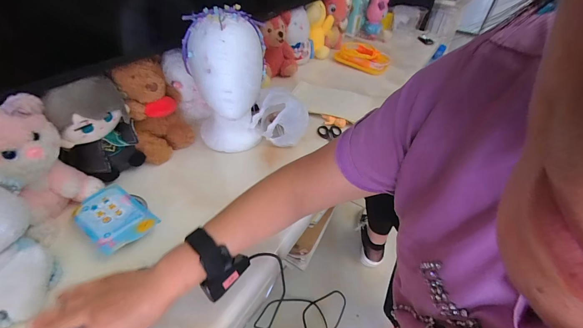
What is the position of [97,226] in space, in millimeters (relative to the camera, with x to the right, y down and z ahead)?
(-325, 105, 460)

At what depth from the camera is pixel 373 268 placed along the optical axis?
92.9 centimetres

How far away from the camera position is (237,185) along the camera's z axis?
0.584m

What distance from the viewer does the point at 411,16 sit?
129.6 centimetres

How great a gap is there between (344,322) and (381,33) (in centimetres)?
121.0

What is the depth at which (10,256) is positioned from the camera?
36.8 cm

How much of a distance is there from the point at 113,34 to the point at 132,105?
48.1 centimetres

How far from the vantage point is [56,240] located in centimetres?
46.1

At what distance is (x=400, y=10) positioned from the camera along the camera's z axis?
1.277 m

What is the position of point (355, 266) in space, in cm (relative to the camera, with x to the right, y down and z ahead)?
(21.6, 35.0, 93.2)

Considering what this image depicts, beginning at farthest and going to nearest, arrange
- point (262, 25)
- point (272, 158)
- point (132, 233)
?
point (262, 25) → point (272, 158) → point (132, 233)

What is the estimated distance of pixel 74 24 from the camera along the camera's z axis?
2.700 feet

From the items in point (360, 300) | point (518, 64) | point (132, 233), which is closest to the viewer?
point (518, 64)

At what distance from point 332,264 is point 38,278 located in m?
0.751

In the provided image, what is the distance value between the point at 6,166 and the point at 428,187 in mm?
532

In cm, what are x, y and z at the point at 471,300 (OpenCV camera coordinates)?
(15.7, 11.9, 23.8)

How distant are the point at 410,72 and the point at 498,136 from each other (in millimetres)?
1040

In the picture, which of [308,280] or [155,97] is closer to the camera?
[155,97]

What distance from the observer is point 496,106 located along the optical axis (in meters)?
0.181

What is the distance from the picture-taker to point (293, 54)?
37.50 inches

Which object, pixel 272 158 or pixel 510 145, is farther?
pixel 272 158

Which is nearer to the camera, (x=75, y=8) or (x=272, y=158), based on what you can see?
(x=272, y=158)

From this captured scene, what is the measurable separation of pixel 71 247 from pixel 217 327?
0.294 meters
